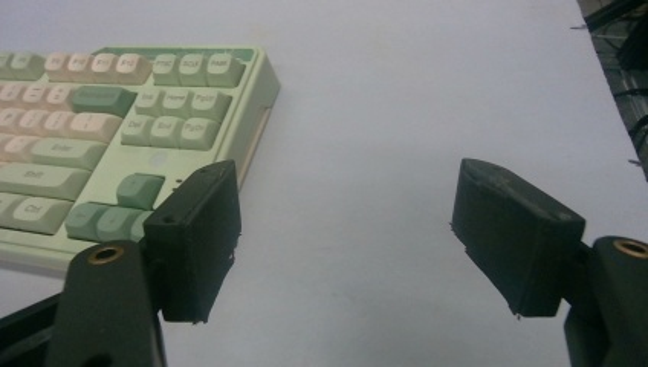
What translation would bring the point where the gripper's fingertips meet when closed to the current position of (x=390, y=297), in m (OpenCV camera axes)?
(0.022, 0.046, 0.041)

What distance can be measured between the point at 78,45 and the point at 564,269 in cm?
39.6

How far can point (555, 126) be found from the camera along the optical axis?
0.634ft

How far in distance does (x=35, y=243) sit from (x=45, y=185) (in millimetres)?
30

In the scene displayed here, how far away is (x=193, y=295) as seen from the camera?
7.3 centimetres

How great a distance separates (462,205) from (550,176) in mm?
115

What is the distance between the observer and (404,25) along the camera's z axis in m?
0.264

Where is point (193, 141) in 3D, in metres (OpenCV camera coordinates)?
(-0.069, -0.022, 0.177)

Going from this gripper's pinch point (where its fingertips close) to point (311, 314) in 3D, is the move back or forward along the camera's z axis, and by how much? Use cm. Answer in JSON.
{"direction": "forward", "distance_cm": 4.1}

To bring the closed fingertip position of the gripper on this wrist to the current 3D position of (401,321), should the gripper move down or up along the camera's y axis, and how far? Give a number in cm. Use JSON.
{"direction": "down", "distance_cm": 5.5}

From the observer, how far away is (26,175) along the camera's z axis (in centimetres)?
17.8

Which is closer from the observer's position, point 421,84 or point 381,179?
point 381,179

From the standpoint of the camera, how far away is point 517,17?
0.252 metres

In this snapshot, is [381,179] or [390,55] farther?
[390,55]

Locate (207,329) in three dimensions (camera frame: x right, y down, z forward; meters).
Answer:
(-0.055, 0.069, 0.155)

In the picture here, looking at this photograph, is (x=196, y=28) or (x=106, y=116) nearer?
(x=106, y=116)

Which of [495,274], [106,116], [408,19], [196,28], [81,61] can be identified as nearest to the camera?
[495,274]

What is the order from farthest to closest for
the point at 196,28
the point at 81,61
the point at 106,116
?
the point at 196,28 → the point at 81,61 → the point at 106,116

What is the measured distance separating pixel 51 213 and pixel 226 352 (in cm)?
11.3

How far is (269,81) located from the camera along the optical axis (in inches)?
8.72

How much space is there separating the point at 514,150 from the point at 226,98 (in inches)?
6.56

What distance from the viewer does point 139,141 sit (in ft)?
0.605

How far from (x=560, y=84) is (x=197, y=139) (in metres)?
0.224

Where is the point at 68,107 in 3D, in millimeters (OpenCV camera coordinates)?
(-159, -47, 205)

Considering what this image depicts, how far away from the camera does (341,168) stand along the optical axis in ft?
0.641

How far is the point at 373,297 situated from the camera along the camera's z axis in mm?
154

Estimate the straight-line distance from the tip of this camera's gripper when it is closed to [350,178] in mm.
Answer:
80
